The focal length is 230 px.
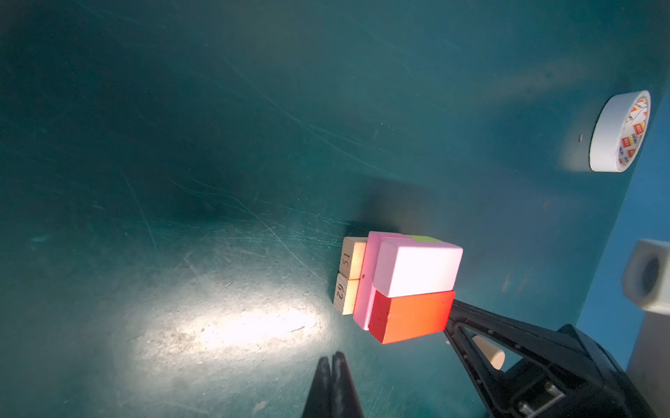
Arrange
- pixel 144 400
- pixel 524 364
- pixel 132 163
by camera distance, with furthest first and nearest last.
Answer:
1. pixel 524 364
2. pixel 144 400
3. pixel 132 163

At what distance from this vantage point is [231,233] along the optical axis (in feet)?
0.429

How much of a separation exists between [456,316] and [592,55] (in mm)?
322

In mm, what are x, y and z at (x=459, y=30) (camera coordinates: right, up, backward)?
(93, 133, -171)

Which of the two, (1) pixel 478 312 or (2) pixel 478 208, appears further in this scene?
(2) pixel 478 208

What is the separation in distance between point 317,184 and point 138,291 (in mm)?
107

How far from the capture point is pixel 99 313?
0.111m

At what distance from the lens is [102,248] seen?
10.6 cm

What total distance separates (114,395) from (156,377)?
0.061 ft

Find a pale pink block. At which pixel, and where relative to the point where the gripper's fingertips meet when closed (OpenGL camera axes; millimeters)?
[417, 269], offset (53, 27, -47)

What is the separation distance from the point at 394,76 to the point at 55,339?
0.731 ft

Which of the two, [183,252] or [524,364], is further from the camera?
[524,364]

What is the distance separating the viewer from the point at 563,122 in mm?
266

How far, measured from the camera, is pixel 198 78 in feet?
0.355

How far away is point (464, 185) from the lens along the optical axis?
0.213 m

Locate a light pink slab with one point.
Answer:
(363, 289)

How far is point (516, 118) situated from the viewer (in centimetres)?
22.5

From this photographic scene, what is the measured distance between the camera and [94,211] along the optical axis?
102 millimetres

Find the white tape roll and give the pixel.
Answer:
(620, 131)

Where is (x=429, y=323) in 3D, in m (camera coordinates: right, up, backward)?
(0.065, -0.060, -0.156)
